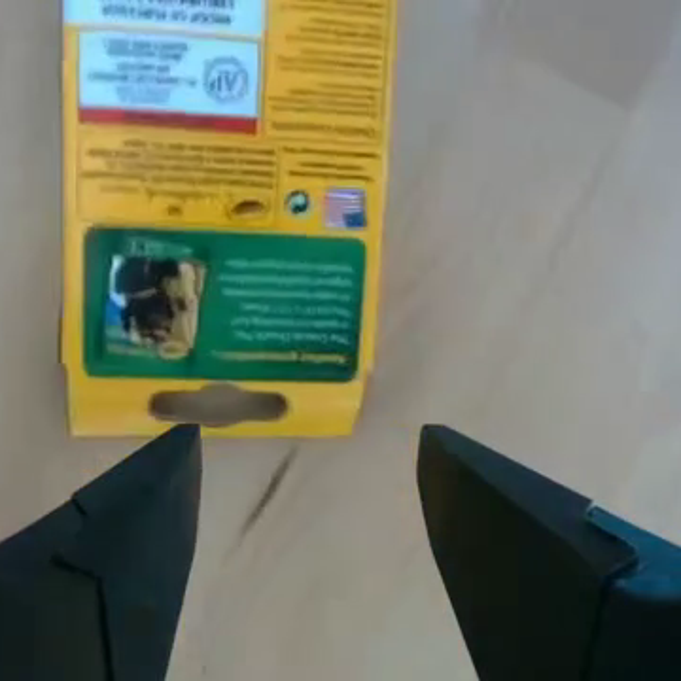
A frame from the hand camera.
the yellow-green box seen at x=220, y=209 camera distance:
127 millimeters
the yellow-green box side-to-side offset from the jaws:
left 17 millimeters
